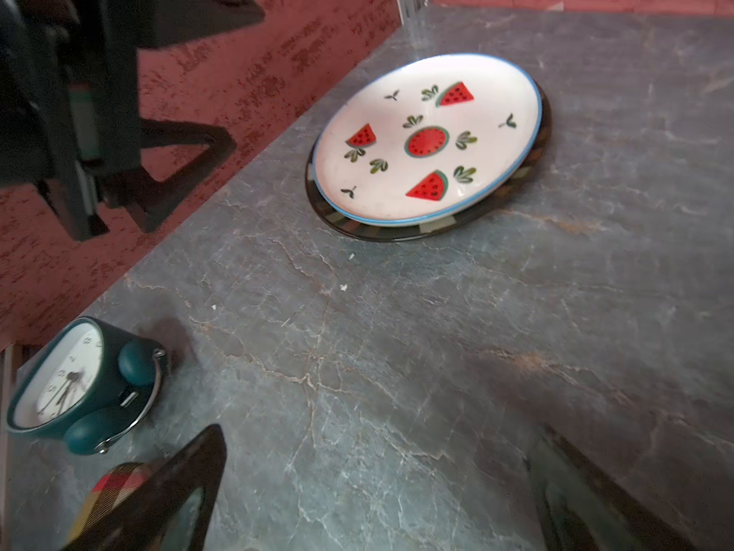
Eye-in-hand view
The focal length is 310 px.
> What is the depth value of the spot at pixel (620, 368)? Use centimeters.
17.1 centimeters
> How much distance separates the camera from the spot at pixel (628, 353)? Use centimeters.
17.3 centimeters
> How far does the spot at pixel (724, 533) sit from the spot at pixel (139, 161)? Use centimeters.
28.8 centimeters
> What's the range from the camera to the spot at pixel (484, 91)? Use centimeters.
29.0 centimeters
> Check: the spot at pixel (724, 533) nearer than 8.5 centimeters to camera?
no
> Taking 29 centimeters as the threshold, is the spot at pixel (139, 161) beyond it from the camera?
no
